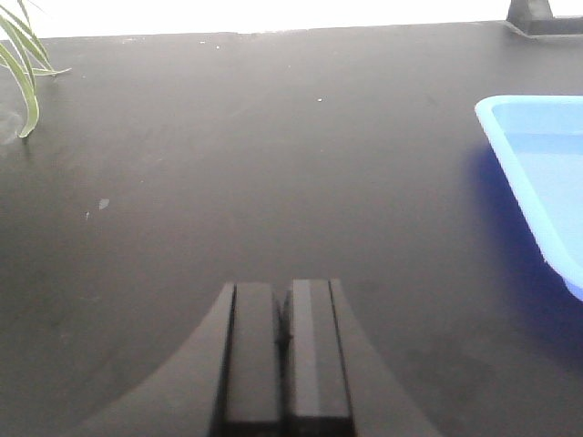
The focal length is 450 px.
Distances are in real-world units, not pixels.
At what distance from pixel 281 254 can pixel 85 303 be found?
133mm

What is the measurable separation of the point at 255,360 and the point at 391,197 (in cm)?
29.8

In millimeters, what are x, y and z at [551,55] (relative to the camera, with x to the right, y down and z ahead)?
(359, -192, 600)

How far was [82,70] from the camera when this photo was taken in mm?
648

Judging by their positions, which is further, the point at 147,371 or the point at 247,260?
the point at 247,260

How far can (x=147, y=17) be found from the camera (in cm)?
77.0

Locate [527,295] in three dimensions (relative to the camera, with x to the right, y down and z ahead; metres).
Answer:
(0.152, 0.059, 0.279)

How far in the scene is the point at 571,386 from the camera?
0.230 metres

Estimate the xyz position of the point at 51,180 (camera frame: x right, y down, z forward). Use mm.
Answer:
(-210, -18, 415)

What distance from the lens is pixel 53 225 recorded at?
0.361 metres

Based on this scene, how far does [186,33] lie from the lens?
77.2 cm

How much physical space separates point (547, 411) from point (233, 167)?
11.62 inches

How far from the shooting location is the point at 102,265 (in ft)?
1.052

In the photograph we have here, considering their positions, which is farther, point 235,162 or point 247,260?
point 235,162

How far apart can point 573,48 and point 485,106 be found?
12.36 inches

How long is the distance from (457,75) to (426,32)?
18.1cm

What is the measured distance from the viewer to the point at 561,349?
248 mm

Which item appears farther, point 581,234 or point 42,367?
point 581,234

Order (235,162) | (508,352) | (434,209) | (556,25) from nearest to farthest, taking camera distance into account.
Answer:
(508,352) < (434,209) < (235,162) < (556,25)

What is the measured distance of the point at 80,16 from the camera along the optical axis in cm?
77.2

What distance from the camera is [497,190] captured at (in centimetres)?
36.5

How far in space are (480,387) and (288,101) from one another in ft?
1.242

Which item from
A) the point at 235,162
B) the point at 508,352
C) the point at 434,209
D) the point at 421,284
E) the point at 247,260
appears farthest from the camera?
the point at 235,162
